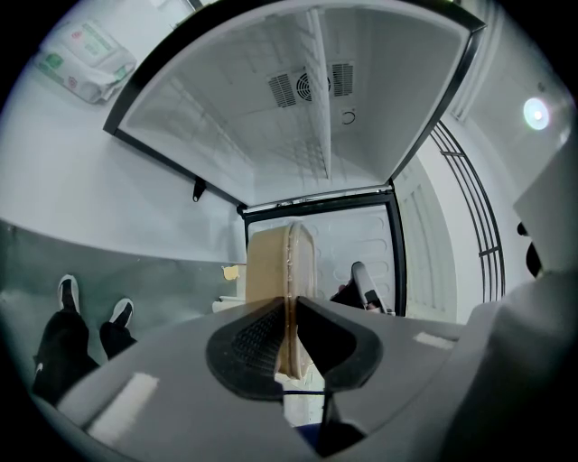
The estimated depth of the container located at 275,266 from the camera is 11.1 cm.
The distance from the camera to pixel 236,231 is 40.8 cm.
The real-world distance between pixel 344,158 and pixel 236,231 is approximately 39.3 cm.
Comparing how far pixel 195,144 and pixel 264,174 are from the camera, the farther is pixel 264,174.
